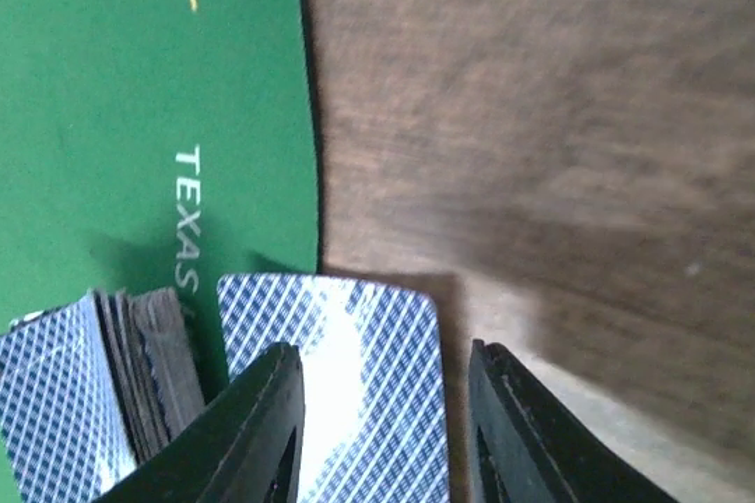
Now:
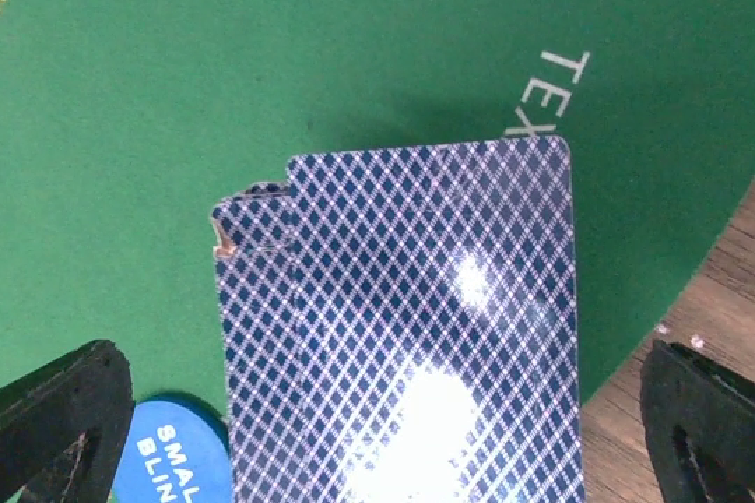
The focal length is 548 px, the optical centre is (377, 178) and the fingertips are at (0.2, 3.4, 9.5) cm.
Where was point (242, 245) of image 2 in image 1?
[5, 371]
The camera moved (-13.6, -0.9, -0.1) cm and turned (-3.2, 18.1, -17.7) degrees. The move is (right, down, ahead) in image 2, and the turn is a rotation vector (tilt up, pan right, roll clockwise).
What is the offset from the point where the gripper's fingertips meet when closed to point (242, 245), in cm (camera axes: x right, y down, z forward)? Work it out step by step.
In image 1: (5, 371)
Lens distortion: small
Without the rotation = (5, 371) rotated by (3.2, -18.1, 17.7) degrees = (-379, 205)
Parallax in x = -379 - 242 = -621 px
Pixels from centre = -379 - 377 = -756 px
Depth = (focal length × move right - pixels from centre × move ahead) / parallax = (548 × (-13.6) - (-756) × (-0.1)) / (-621) = (-7452.8 - 75.6) / (-621) = -7528.4 / (-621) = 12.1 cm
Right of the camera = (x - centre x) × depth / focal length = (242 - 377) × 12.1 / 548 = -3.0 cm
Down from the camera = (y - centre y) × depth / focal length = (245 - 178) × 12.1 / 548 = 1.5 cm
From the fingertips = (right, down, depth) - fingertips = (-3.0, 1.5, 12.1) - (0.2, 3.4, 9.5) = (-3.2, -1.9, 2.6) cm
Between the fingers? no
